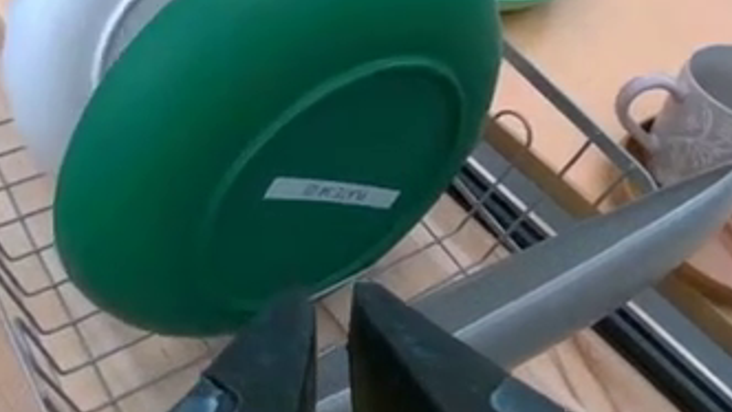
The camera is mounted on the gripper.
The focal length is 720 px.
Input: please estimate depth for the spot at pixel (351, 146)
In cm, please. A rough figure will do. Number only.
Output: 33
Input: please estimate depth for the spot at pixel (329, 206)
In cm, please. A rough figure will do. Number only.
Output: 35
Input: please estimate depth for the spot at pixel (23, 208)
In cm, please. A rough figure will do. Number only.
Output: 46
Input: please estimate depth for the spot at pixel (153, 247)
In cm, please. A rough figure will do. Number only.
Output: 29
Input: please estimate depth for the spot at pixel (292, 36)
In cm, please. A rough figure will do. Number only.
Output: 26
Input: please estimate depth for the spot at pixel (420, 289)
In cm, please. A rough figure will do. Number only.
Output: 50
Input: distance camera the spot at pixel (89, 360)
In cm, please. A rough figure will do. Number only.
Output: 40
